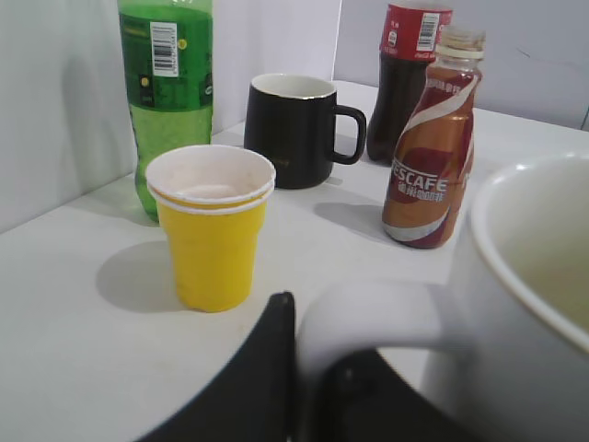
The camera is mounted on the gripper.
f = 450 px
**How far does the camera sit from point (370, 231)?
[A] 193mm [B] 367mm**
[B]

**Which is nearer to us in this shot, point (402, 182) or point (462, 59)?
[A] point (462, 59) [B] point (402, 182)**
[A]

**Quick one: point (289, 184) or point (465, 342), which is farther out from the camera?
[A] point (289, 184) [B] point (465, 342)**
[A]

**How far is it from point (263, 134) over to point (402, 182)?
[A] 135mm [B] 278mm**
[A]

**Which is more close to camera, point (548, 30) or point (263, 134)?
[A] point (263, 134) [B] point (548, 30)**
[A]

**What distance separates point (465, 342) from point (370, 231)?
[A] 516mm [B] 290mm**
[B]

